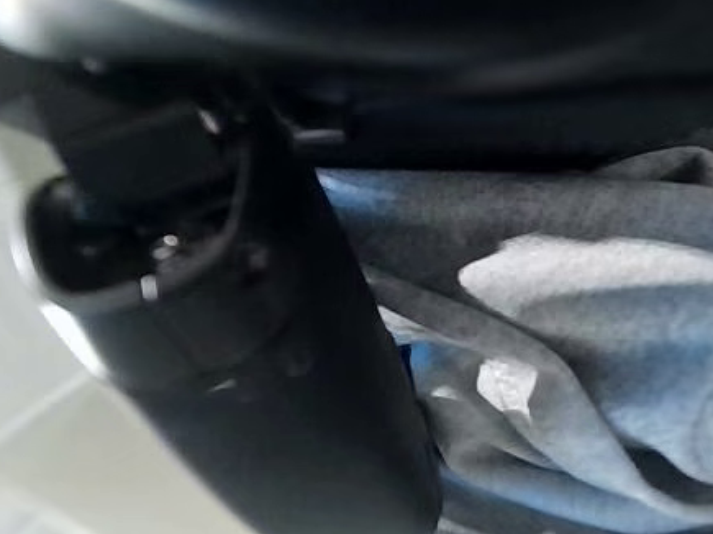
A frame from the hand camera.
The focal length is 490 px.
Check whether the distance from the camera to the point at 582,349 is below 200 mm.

yes

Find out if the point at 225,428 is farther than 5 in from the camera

no

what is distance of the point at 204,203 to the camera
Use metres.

Looks like 0.063 m.

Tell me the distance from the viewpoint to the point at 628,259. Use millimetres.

Its depth is about 74 mm.

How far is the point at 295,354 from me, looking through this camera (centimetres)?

It's roughly 6.7 cm from the lens.

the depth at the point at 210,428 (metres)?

Close to 0.071 m.

